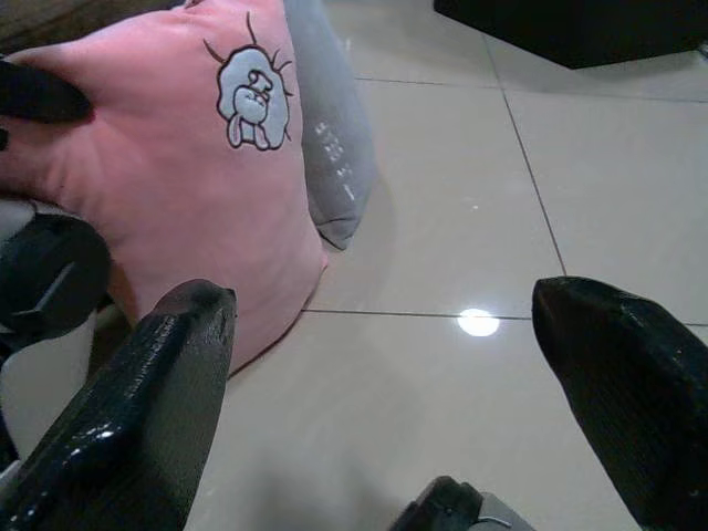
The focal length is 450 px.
Question: I want the one farther from the camera, the surface at <339, 402> or the surface at <159, 29>.
Answer: It's the surface at <339, 402>.

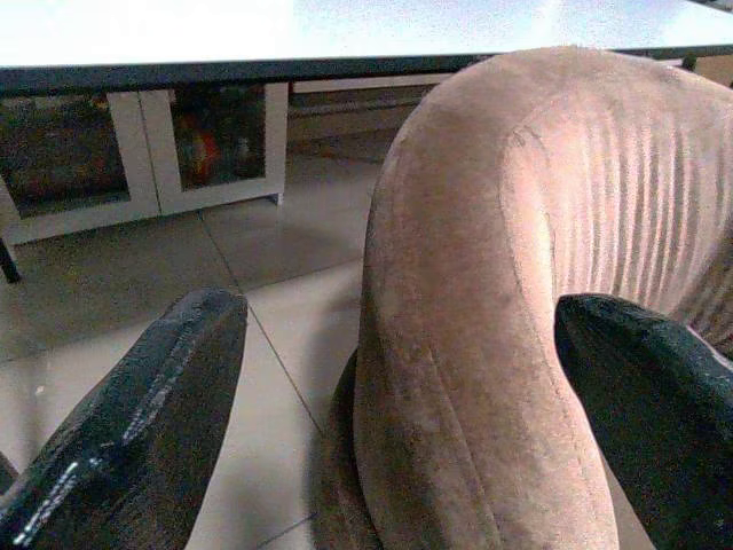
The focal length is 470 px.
Question: I want the one farther from the camera, the surface at <656, 463> or the surface at <178, 67>.
Answer: It's the surface at <178, 67>.

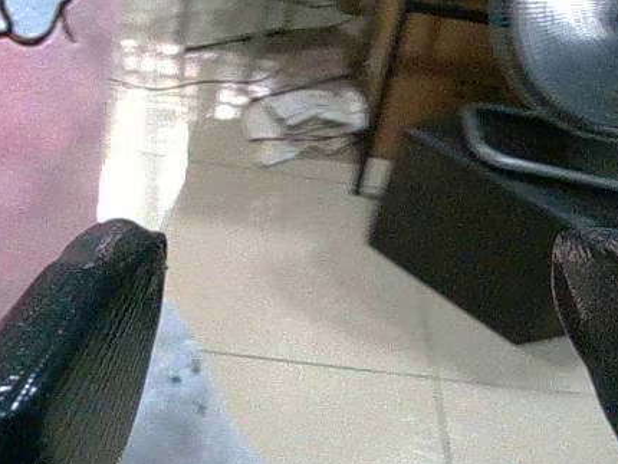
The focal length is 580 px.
Question: I want the one farther from the camera, the surface at <78, 155> or the surface at <349, 112>.
Answer: It's the surface at <349, 112>.

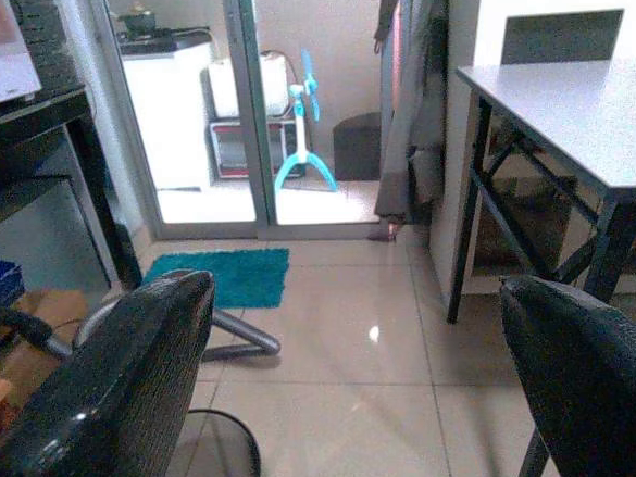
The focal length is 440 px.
Question: I want the one farther from the camera, the surface at <47, 352> or the surface at <433, 298>.
Answer: It's the surface at <433, 298>.

